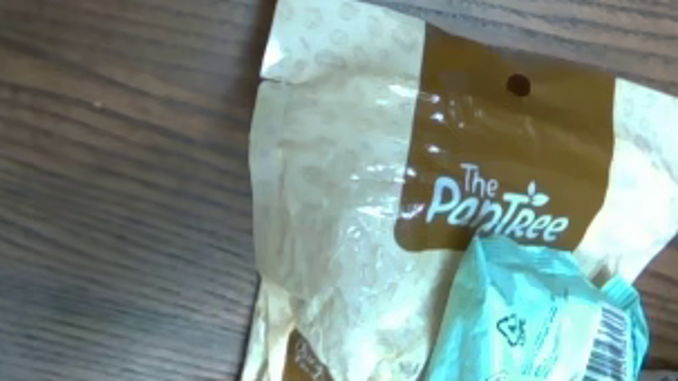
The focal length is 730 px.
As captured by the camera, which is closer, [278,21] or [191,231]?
[278,21]

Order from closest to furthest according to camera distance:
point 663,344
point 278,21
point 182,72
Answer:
point 278,21, point 182,72, point 663,344

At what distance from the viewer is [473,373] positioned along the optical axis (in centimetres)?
20.2

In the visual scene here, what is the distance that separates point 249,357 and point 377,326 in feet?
0.197

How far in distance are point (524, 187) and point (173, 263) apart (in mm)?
112

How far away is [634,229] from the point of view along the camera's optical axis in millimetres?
238

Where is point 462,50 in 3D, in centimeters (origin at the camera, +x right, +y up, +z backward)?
(3.7, 4.2, -21.6)

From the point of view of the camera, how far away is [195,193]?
22.9cm

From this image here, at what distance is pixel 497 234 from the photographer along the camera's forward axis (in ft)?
0.701

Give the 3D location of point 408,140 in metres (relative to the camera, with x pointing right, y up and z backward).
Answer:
(0.019, 0.014, -0.199)

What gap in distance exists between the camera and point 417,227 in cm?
20.1

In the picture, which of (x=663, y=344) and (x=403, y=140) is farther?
(x=663, y=344)

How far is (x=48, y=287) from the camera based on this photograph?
231mm

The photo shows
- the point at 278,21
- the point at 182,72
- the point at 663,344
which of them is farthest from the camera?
the point at 663,344

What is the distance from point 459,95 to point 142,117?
9.5 cm

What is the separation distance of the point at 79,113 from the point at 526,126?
0.133 metres

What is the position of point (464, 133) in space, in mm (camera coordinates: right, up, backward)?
(35, 16, -204)

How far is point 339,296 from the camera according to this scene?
203mm

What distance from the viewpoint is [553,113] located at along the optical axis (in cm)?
21.7

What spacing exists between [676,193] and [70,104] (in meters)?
0.195

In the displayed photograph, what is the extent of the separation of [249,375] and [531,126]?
12.2cm

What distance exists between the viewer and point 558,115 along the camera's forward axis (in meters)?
0.218
